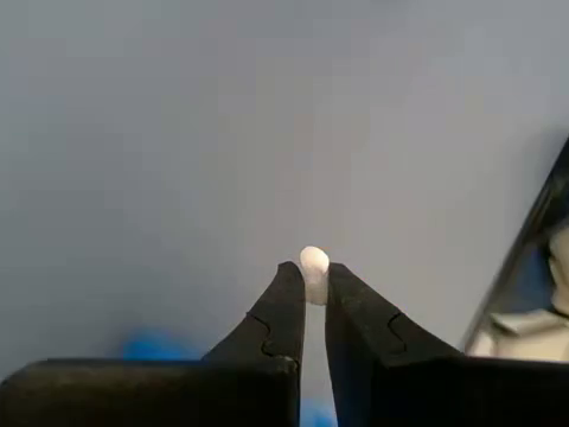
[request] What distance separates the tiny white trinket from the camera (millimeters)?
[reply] 102
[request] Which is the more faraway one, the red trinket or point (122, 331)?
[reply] not in view
